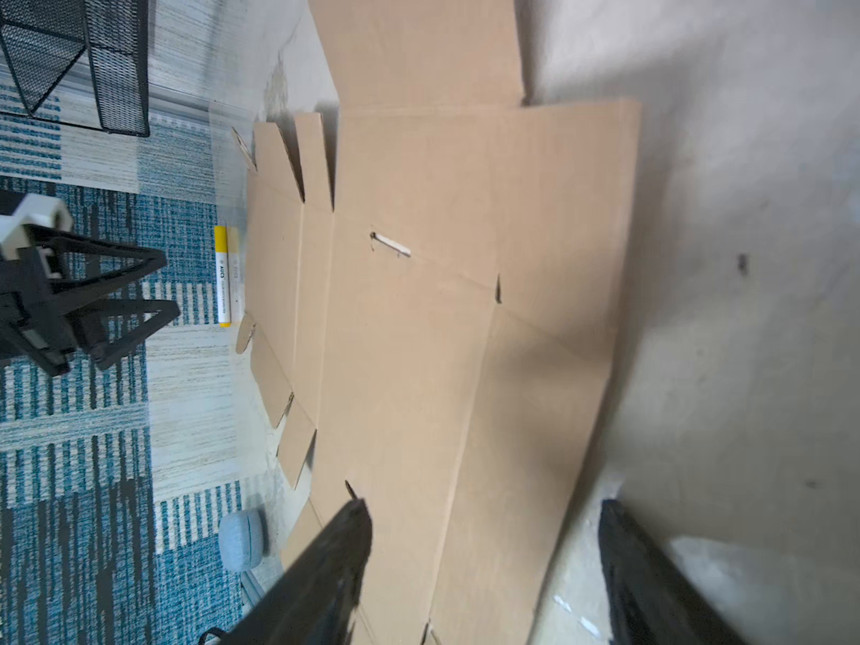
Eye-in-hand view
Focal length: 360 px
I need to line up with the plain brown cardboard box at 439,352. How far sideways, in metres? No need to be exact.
0.02m to the left.
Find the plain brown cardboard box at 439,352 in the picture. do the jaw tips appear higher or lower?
The jaw tips are lower in the picture.
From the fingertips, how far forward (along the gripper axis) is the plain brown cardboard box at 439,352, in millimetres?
Something like 61mm.
